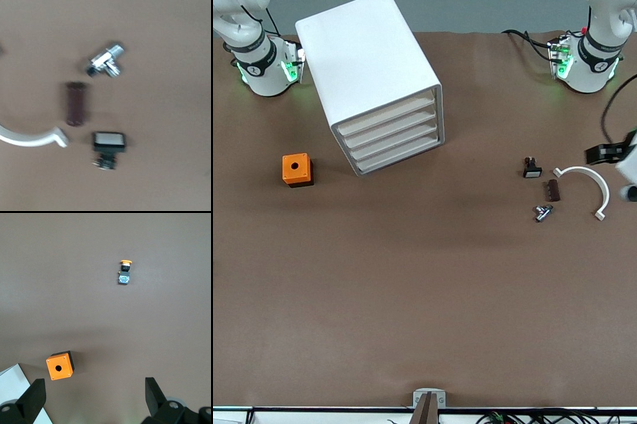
[request] is pixel (48,53) closer than 0.2 metres to the camera
[reply] no
[request] Check if the black white-faced button at (108,142) is closer to camera than pixel (183,204).
[reply] yes
[request] Give the depth of pixel (144,46) relative to the camera. Use meters.
[reply] 0.470 metres
[request] If I'm looking through this camera, how far away is pixel (79,50), in meters?
[reply] 0.468 metres
[request] Find the depth of pixel (181,25). Use meters.
[reply] 0.462 metres
[request] Find the depth of pixel (207,169). Use meters.
[reply] 0.558 metres
[request] Measure how far the black white-faced button at (108,142) and pixel (144,46) are from each other. Use meters.
[reply] 0.148 metres
